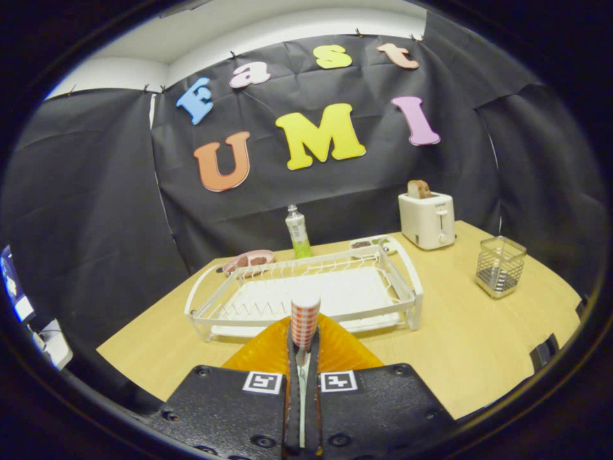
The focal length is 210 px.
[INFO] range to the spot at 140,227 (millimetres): 794
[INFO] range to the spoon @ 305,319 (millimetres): 89
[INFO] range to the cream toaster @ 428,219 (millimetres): 511
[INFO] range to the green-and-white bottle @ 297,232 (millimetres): 645
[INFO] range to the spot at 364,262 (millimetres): 546
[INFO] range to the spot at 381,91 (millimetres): 678
